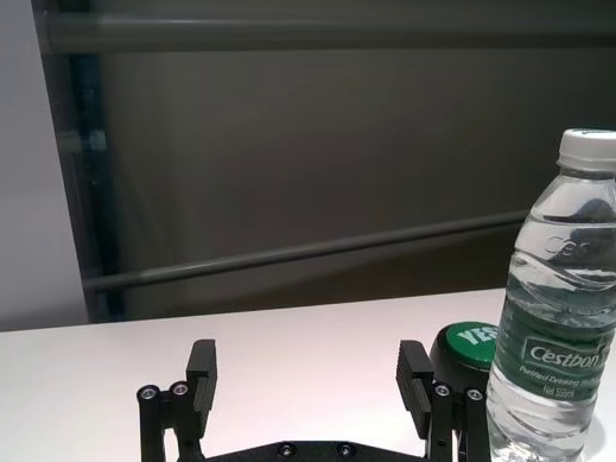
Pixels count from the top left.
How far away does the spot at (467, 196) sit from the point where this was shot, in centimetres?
86.5 centimetres.
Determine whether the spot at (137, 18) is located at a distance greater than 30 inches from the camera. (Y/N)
N.
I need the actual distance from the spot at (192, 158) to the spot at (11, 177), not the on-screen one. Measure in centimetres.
24.5 centimetres.
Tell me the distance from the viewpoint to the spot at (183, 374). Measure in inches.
15.8 inches.
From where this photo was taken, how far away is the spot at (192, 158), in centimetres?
63.6 centimetres.
